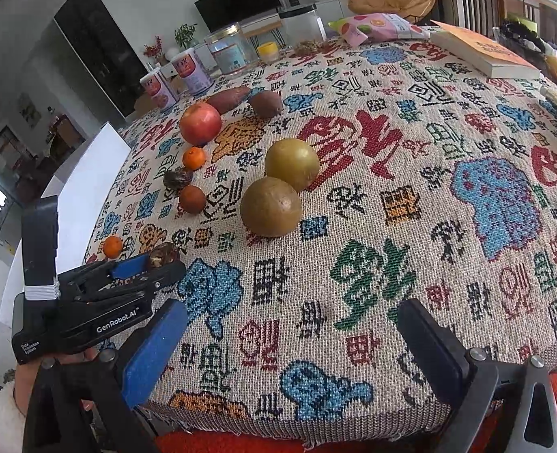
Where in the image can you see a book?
[486, 53]

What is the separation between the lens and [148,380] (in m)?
0.07

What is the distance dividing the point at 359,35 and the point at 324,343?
1.720 ft

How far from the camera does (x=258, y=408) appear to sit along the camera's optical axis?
0.14 metres

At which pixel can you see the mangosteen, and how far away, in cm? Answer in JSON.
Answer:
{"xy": [164, 254], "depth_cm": 21.7}

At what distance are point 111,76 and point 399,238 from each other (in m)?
3.79

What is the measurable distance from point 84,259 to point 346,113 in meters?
0.47

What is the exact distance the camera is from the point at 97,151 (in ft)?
1.32

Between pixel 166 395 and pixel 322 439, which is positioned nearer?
pixel 322 439

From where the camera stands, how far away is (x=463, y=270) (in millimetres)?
136

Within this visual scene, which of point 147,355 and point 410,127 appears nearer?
point 147,355

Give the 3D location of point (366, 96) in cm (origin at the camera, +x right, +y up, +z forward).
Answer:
(11.2, 16.8, 27.5)

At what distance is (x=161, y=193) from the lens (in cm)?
33.1

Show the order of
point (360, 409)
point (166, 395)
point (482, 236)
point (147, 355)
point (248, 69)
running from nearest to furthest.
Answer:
point (147, 355)
point (360, 409)
point (482, 236)
point (166, 395)
point (248, 69)

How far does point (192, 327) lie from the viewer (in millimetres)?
191

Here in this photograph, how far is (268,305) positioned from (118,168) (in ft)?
1.59

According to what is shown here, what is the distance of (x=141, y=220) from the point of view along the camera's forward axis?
31.3cm

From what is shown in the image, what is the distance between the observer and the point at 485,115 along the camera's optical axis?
0.643 feet

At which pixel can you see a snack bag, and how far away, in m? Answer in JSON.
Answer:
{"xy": [377, 29], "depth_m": 0.358}

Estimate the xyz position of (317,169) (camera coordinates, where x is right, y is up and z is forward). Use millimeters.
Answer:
(34, 50, 214)
